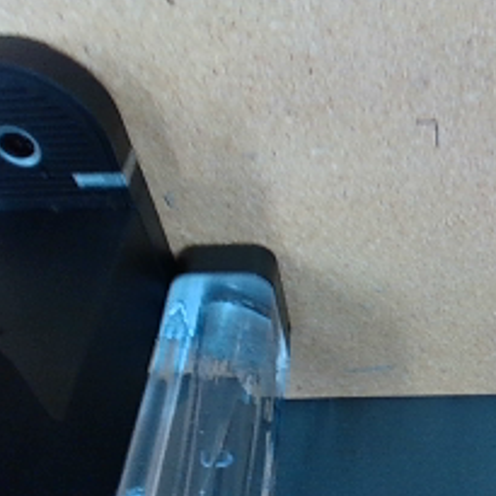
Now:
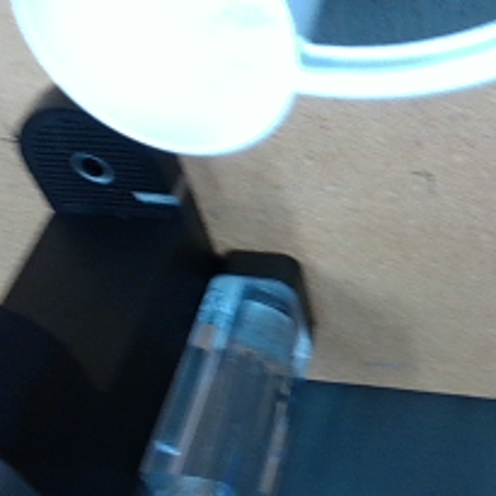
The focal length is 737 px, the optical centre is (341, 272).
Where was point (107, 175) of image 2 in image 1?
[36, 154]
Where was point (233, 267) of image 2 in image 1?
[196, 265]
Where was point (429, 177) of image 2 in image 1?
[434, 126]
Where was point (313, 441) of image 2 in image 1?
[295, 469]
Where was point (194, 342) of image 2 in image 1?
[158, 357]
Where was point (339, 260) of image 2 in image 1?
[322, 244]
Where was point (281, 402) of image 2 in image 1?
[272, 420]
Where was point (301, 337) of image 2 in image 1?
[281, 343]
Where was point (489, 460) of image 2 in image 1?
out of view
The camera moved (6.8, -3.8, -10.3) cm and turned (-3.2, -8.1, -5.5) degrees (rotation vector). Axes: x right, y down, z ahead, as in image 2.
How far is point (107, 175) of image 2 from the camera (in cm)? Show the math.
Match in image 1: (36, 154)
Lens distortion: small
Corrected for the turn = (36, 154) rotated by (3.2, 8.1, 5.5) degrees = (163, 95)
Parallax in y = 95 - 175 = -80 px
Pixels from centre = 95 - 272 = -177 px
Depth = (focal length * move down - pixels from centre * move ahead) / parallax = (737 * (-3.8) - (-177) * (-10.3)) / (-80) = (-2800.6 - 1823.1) / (-80) = -4623.7 / (-80) = 57.8 cm
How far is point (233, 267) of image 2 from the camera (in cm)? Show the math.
Match in image 1: (196, 265)
Lens distortion: small
Corrected for the turn = (196, 265) rotated by (3.2, 8.1, 5.5) degrees = (305, 216)
Parallax in x = 305 - 233 = 72 px
Pixels from centre = 305 - 341 = -36 px
Depth = (focal length * move right - pixels from centre * move ahead) / parallax = (737 * 6.8 - (-36) * (-10.3)) / 72 = (5011.6 - 370.8) / 72 = 4640.8 / 72 = 64.5 cm
